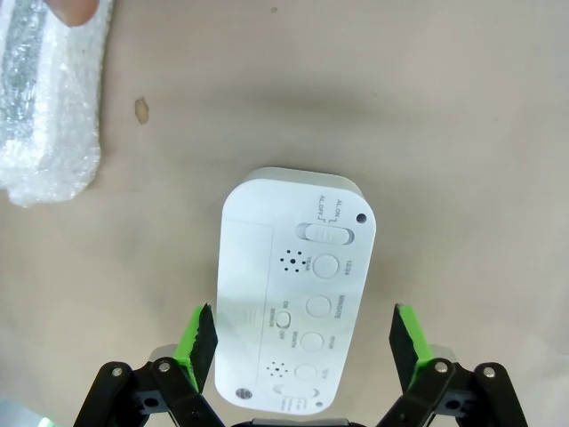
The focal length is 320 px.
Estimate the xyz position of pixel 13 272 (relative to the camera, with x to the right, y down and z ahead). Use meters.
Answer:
(-0.249, 0.047, 0.218)

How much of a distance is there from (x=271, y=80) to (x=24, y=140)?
0.481ft

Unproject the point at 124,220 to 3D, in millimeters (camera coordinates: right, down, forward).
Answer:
(-107, -1, 196)

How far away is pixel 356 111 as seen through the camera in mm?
171

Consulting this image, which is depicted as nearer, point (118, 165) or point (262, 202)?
point (262, 202)

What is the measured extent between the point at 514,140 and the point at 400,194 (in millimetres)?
89

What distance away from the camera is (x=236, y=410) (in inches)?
9.18

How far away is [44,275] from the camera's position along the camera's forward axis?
0.214 metres

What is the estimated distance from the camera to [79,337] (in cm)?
22.7

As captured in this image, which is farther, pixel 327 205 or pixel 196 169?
pixel 196 169

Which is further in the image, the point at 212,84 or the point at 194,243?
the point at 194,243

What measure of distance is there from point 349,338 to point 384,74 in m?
0.145

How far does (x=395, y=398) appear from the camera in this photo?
0.724 ft

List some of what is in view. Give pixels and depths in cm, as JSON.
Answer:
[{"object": "bare clock", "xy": [293, 302], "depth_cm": 14.9}]

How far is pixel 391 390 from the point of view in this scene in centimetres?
21.8

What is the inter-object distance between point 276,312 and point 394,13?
7.04 inches

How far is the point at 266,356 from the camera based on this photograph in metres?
0.158

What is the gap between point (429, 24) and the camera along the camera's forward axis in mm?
154
